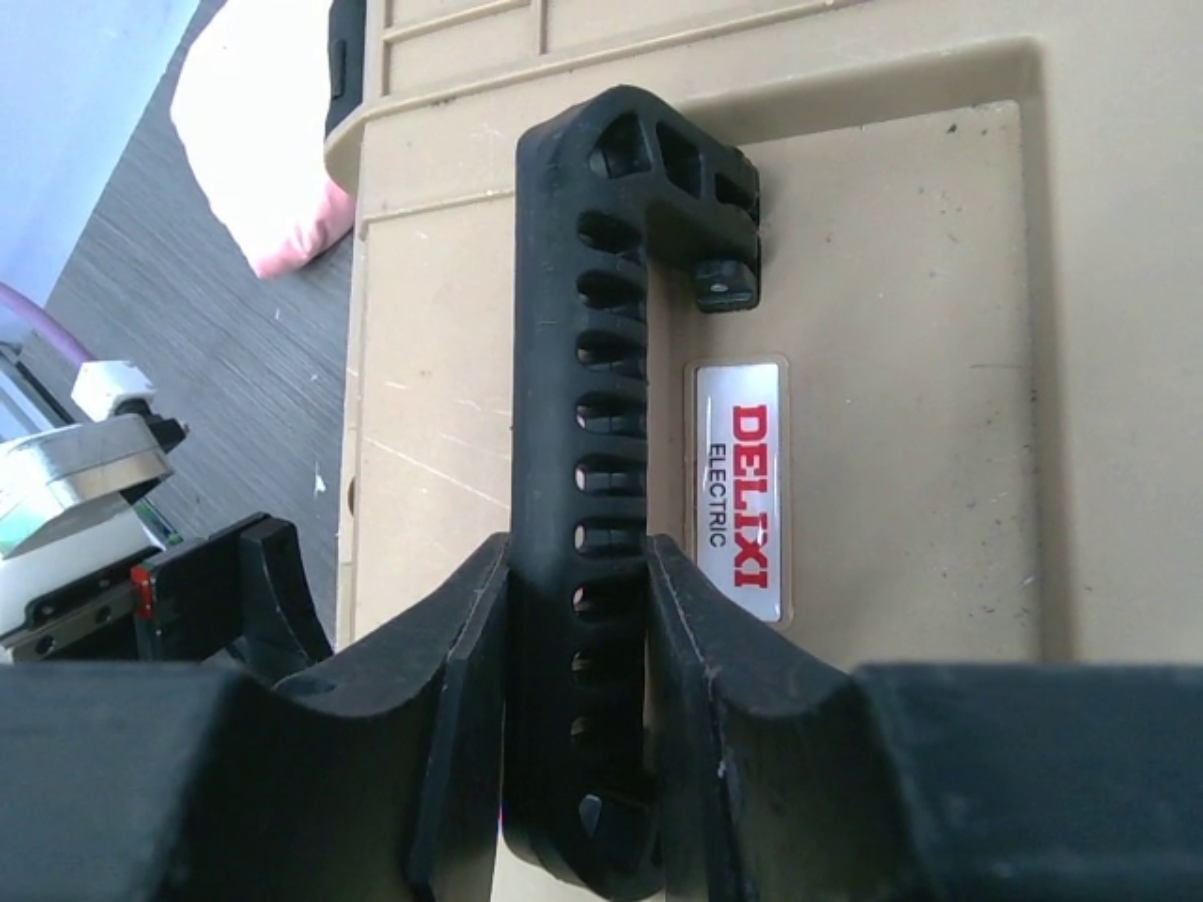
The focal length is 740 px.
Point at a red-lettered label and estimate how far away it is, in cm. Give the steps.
Location: (747, 508)
Edges: (695, 492), (778, 492)
Apparent size = 778 - 695 = 83 px
True size ≈ 1.9 cm
Distance = focal length * true size / apparent size = 740 * 1.9 / 83 = 16.9 cm
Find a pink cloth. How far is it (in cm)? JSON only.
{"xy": [254, 130], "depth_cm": 46.5}
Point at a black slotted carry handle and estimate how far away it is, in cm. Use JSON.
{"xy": [581, 339], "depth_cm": 11.7}
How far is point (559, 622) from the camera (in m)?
0.110
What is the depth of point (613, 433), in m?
0.119
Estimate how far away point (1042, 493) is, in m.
0.148
